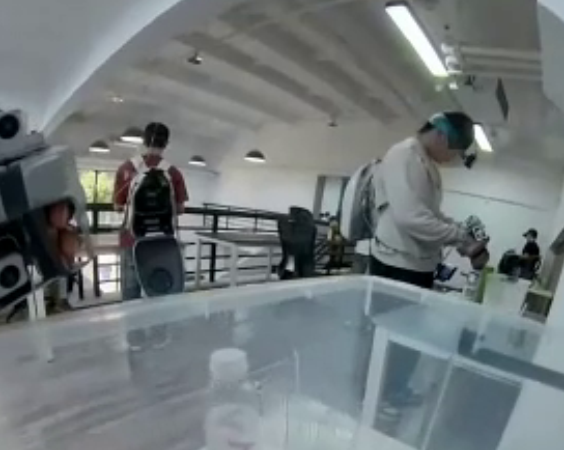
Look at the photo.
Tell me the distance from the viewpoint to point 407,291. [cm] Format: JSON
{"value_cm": 30}
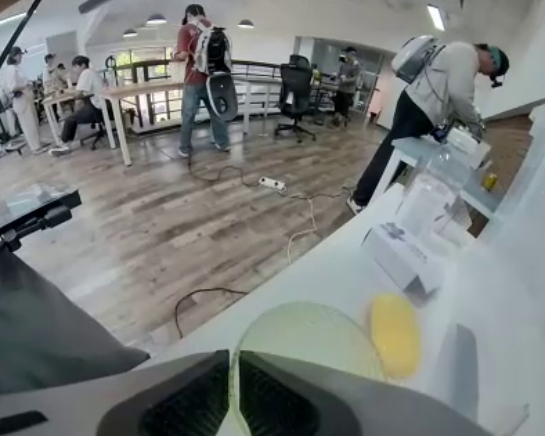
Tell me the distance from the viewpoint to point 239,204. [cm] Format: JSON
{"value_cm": 161}
